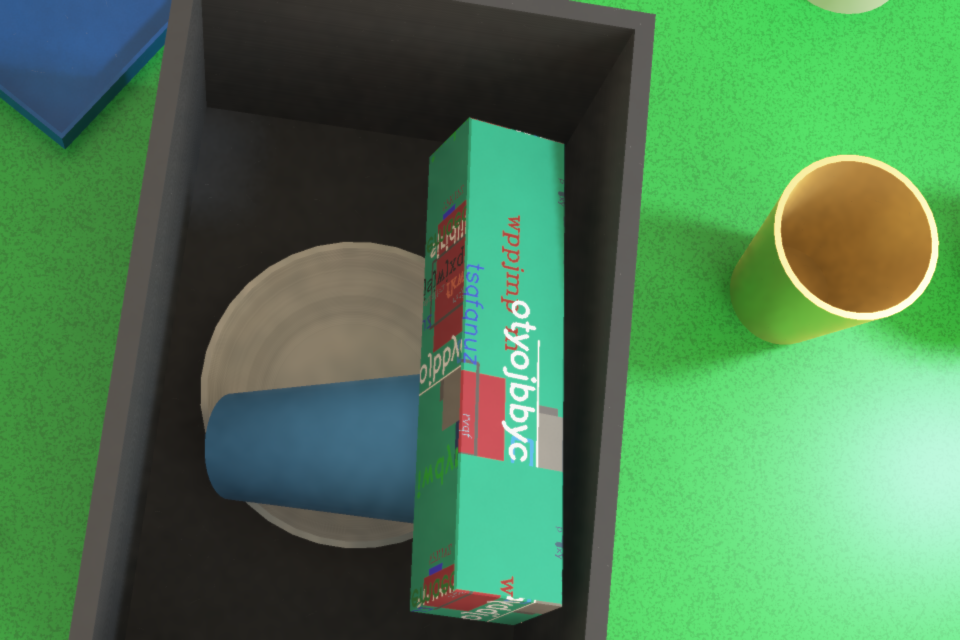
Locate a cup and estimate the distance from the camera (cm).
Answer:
(319, 447), 67.7 cm

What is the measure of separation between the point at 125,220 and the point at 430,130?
0.524ft

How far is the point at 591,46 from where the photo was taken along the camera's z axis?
2.269 ft

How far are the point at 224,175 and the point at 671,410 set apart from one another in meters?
0.257

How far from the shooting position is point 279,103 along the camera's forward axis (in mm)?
794

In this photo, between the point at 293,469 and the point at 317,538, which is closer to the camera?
the point at 293,469

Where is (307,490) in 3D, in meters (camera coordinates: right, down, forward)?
(-0.075, 0.074, 0.685)

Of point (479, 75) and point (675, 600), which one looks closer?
point (479, 75)

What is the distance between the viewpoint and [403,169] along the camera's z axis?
81.7 centimetres

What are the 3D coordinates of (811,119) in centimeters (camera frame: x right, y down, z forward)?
(18.0, -10.9, 86.2)

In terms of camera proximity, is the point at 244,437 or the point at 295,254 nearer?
the point at 244,437

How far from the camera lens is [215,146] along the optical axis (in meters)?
0.805

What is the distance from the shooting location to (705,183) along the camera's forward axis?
0.844 m

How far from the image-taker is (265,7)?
68.7 centimetres

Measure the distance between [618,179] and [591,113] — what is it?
94mm

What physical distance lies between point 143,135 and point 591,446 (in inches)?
12.00

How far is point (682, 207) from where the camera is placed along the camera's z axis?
839 millimetres

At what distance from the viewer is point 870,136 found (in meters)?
0.865
